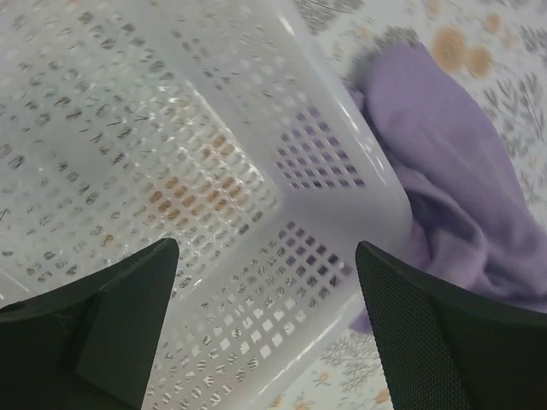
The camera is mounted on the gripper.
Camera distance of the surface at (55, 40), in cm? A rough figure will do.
about 22 cm
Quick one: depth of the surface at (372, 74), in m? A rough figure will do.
about 0.29 m
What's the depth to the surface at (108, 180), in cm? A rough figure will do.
about 24 cm
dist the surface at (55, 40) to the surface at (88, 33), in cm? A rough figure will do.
about 2 cm
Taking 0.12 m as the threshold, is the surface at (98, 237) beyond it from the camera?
yes
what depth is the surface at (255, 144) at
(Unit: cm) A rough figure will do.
about 26 cm
